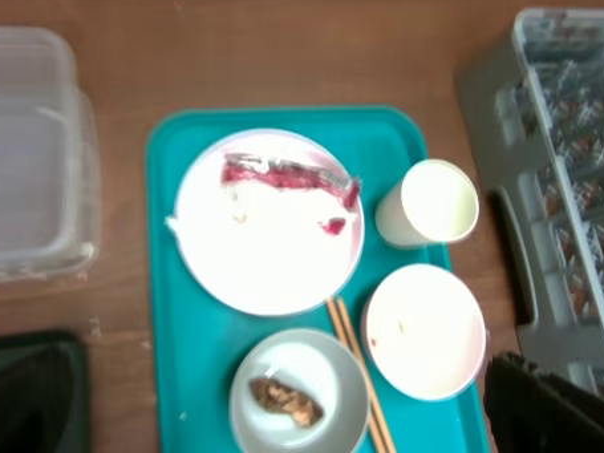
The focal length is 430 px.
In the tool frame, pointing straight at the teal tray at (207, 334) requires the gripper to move down.
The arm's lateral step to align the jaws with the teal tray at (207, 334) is 6.9 centimetres left.
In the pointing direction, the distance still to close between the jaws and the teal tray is 24.5 centimetres.
